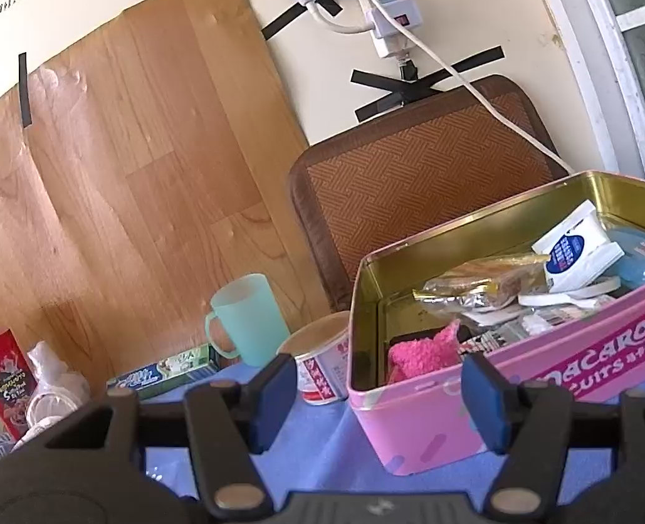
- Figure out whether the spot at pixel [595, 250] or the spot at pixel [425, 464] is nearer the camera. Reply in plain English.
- The spot at pixel [425, 464] is closest.
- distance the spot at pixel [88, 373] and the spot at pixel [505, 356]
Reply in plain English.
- I'd say 71.1cm.
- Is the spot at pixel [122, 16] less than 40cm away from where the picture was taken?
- No
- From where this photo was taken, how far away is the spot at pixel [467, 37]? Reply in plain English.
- 58.0cm or so.
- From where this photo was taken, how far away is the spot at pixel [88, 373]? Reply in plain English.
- Roughly 71.6cm from the viewpoint.
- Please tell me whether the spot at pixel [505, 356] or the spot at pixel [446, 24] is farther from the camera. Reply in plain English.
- The spot at pixel [446, 24] is the farther one.
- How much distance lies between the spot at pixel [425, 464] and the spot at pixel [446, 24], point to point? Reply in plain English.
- ~56.5cm
